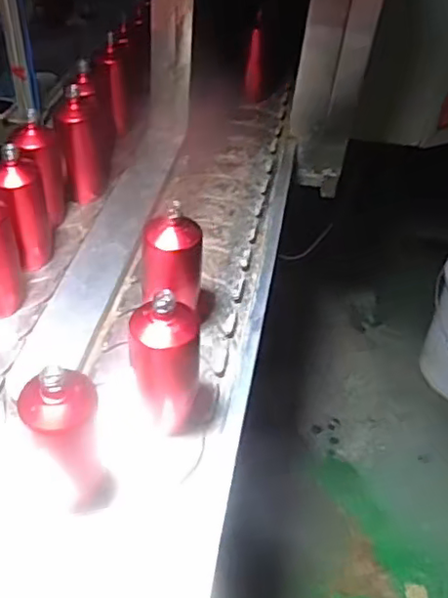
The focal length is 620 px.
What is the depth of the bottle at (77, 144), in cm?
112.1
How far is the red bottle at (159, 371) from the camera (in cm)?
73.9
